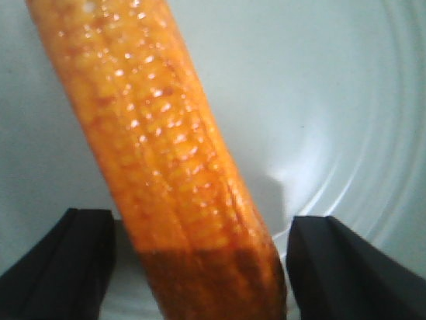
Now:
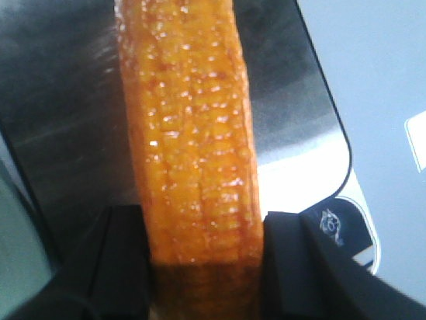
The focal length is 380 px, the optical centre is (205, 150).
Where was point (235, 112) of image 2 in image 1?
moved
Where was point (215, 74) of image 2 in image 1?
moved
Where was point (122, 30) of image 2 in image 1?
moved
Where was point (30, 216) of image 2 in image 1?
out of view
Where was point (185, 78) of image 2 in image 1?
moved
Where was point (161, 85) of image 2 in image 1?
moved
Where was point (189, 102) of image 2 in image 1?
moved
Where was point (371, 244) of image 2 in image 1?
out of view
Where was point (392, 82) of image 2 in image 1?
out of view
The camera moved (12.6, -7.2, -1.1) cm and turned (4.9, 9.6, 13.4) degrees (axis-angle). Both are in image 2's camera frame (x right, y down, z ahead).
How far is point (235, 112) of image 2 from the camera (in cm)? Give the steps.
Same point in image 1: it moved, so can't triangulate
Estimated depth: about 9.5 cm
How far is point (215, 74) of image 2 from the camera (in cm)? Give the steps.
Same point in image 1: it moved, so can't triangulate
Estimated depth: about 9.4 cm
